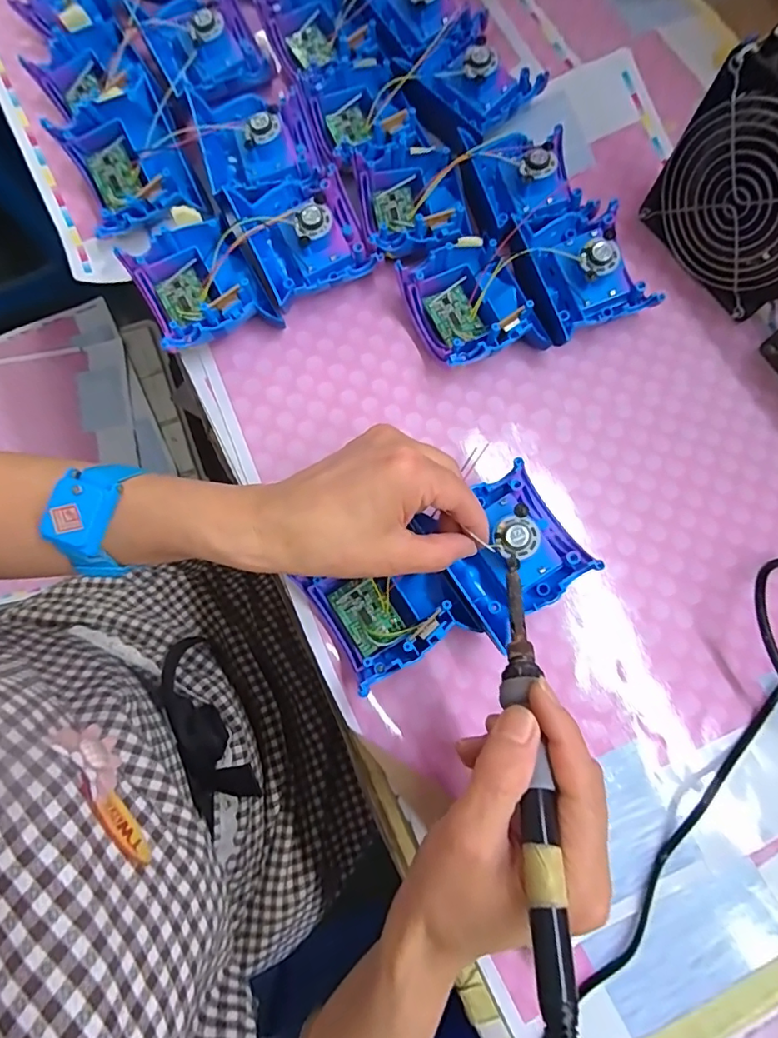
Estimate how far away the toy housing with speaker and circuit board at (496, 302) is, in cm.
36.6
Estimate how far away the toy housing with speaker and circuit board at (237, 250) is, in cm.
36.3
